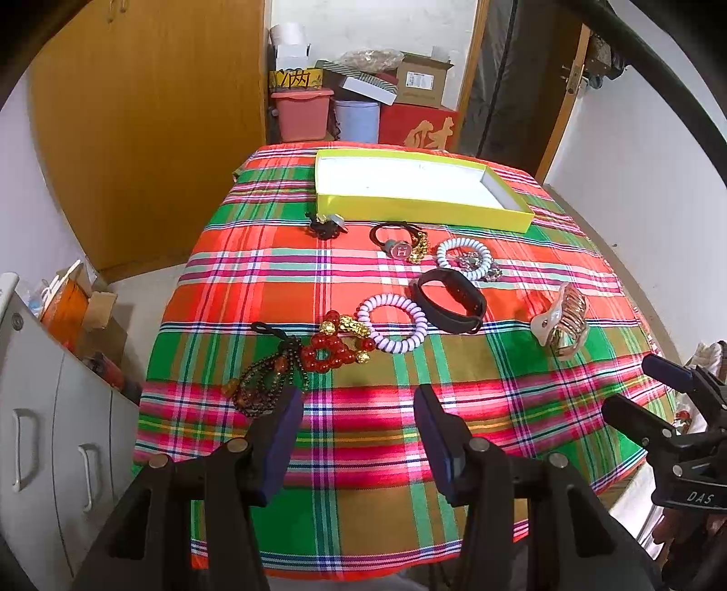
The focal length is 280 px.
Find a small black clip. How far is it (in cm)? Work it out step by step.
Location: (325, 225)
Edges: (308, 225), (346, 228)
Size in the image = sqrt((346 - 308)^2 + (228 - 225)^2) = 38 px
Real size ≈ 3.8 cm
Depth = focal length * real size / size in the image = 280 * 3.8 / 38 = 28.0 cm
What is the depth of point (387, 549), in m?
0.12
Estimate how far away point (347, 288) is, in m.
0.23
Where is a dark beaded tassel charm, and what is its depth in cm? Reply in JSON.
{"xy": [268, 382], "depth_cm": 17.6}
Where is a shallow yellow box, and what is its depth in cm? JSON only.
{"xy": [423, 207], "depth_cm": 28.2}
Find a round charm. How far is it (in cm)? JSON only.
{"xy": [400, 251], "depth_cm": 25.5}
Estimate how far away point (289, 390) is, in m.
0.11
